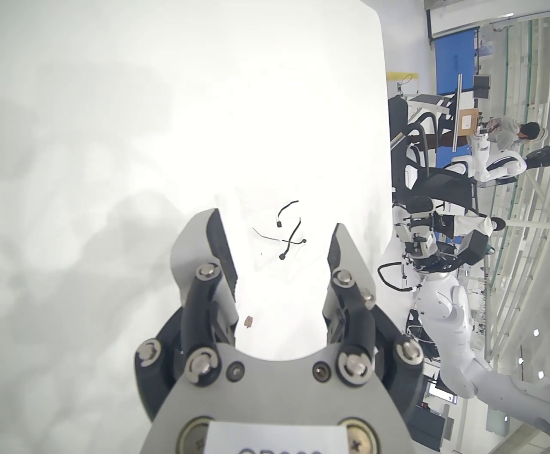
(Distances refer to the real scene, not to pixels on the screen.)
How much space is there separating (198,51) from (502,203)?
687.9 cm

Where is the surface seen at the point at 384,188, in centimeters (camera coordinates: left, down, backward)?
(-28.2, -10.3, -55.1)

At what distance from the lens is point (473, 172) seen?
1.934 meters

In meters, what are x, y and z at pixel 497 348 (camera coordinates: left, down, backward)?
(-5.321, 2.969, -4.479)

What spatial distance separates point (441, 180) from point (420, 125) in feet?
1.508

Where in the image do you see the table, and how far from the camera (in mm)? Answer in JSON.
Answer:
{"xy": [129, 129], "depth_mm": 122}

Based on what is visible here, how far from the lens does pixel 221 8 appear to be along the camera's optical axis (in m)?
0.155

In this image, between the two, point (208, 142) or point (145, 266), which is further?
point (208, 142)

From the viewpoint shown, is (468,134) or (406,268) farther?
(406,268)

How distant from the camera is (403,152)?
118.2 centimetres

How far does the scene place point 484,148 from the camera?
1685 millimetres

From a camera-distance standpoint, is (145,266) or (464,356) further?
(464,356)

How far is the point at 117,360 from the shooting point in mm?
129

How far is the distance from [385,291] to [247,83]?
3933 millimetres

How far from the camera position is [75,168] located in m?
0.105

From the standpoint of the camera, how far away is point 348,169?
37.4 cm

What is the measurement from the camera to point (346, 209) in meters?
0.382

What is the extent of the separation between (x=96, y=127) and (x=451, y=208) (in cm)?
472.1
